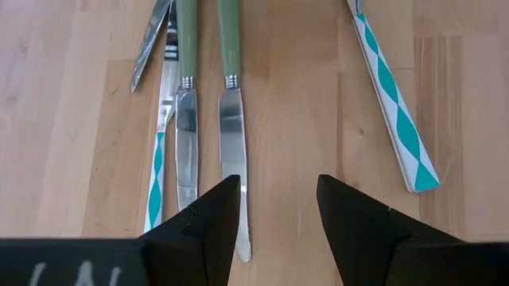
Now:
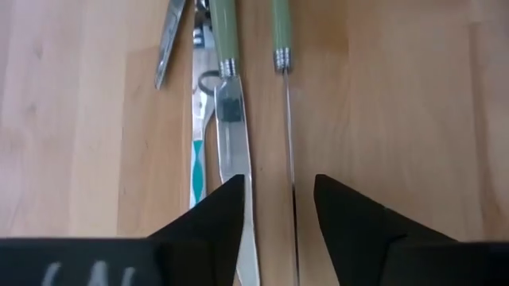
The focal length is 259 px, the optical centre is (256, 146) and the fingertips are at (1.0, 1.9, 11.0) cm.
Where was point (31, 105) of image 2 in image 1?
[12, 95]
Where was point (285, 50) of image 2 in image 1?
[232, 76]
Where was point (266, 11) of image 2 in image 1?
[219, 45]
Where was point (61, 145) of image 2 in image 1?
[40, 131]
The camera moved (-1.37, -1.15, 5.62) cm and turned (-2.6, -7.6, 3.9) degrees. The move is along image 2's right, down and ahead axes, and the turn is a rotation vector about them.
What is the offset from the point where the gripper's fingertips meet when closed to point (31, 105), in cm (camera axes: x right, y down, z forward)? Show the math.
Same point in image 1: (12, 95)
Lens distortion: small
With the camera's turn undone = (12, 95) rotated by (2.6, 7.6, -3.9) degrees = (66, 103)
Parallax in x = 66 - 31 = 35 px
Pixels from centre = 66 - 256 = -190 px
Depth = (focal length × move right - pixels from centre × move ahead) / parallax = (259 × (-1.37) - (-190) × 5.62) / 35 = (-354.83 - (-1067.8)) / 35 = 712.97 / 35 = 20.4 cm
Right of the camera ≈ -18.0 cm
Down from the camera ≈ -3.3 cm
From the fingertips = (right, down, depth) - fingertips = (-18.0, -3.3, 20.4) - (1.0, 1.9, 11.0) = (-19.0, -5.2, 9.4) cm
Between the fingers? no
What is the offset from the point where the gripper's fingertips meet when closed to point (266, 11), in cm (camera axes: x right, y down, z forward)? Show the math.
Same point in image 1: (219, 45)
Lens distortion: small
With the camera's turn undone = (219, 45) rotated by (2.6, 7.6, -3.9) degrees = (246, 34)
Parallax in y = 34 - 11 = 23 px
Pixels from centre = 34 - 146 = -112 px
Depth = (focal length × move down - pixels from centre × move ahead) / parallax = (259 × (-1.15) - (-112) × 5.62) / 23 = (-297.85 - (-629.44)) / 23 = 331.59 / 23 = 14.4 cm
Right of the camera = (x - centre x) × depth / focal length = (266 - 256) × 14.4 / 259 = 0.6 cm
Down from the camera = (y - centre y) × depth / focal length = (11 - 146) × 14.4 / 259 = -7.5 cm
From the fingertips = (right, down, depth) - fingertips = (0.6, -7.5, 14.4) - (1.0, 1.9, 11.0) = (-0.4, -9.4, 3.4) cm
Between the fingers? no
